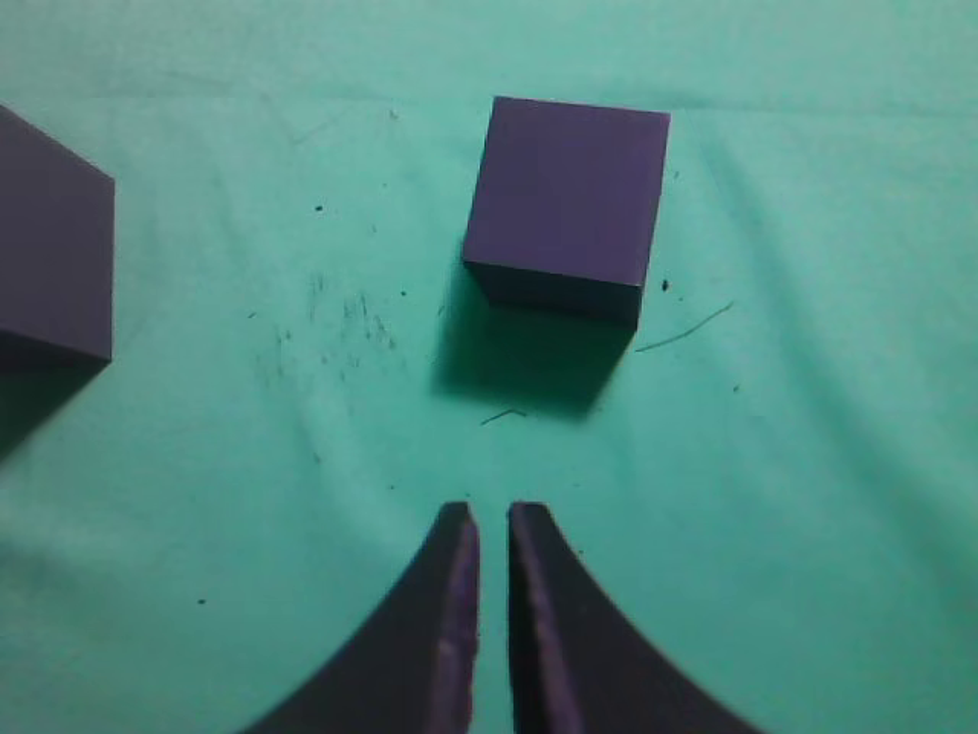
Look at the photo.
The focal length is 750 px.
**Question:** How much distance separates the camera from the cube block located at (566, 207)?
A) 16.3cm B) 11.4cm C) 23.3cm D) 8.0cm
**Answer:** C

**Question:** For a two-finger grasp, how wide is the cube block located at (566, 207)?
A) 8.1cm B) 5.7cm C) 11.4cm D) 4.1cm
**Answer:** B

